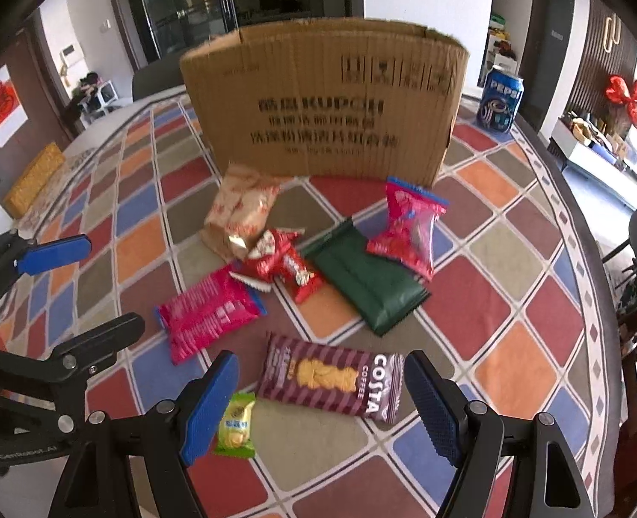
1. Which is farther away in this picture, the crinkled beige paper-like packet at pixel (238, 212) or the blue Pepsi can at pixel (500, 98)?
The blue Pepsi can.
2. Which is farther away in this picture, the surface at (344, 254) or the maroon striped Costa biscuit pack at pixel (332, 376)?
The surface at (344, 254).
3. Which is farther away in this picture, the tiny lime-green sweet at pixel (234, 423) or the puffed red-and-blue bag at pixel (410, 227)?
The puffed red-and-blue bag.
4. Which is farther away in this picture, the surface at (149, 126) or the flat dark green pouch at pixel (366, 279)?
The surface at (149, 126).
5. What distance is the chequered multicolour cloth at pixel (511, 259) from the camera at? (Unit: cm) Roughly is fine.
~20 cm.
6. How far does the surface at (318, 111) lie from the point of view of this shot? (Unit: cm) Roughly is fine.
~19 cm.
